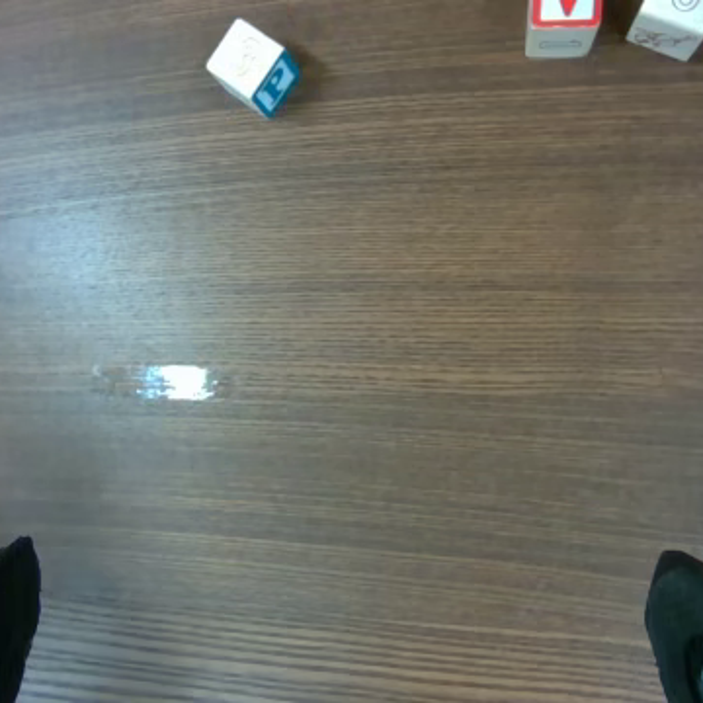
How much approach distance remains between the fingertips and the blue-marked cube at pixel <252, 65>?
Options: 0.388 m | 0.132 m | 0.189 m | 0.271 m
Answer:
0.271 m
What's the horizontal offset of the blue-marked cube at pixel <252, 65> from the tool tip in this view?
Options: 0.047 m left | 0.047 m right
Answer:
0.047 m left
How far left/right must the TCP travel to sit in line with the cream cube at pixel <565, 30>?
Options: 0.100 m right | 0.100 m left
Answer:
0.100 m right
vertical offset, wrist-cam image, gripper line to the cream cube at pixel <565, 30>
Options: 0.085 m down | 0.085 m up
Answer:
0.085 m up
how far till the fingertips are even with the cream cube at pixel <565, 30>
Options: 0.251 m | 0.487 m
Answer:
0.251 m
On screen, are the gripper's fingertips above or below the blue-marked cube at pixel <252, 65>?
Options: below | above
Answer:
below
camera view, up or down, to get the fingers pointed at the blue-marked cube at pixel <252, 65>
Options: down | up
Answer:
up
